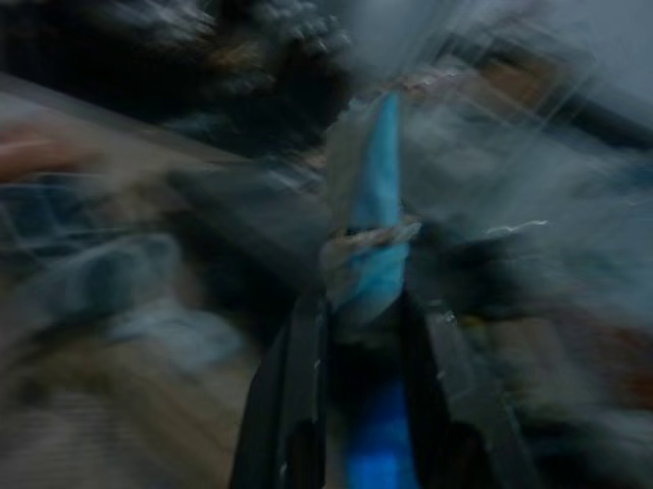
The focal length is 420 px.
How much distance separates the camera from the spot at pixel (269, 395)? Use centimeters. About 7.0 centimeters
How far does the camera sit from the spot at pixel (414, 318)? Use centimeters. About 8.5 centimeters
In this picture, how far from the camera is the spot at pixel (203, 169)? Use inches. About 12.4 inches
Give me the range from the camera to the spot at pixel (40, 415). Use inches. About 6.7 inches
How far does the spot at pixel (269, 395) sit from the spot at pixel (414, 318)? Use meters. About 0.033 meters
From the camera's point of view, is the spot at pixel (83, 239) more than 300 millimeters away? No
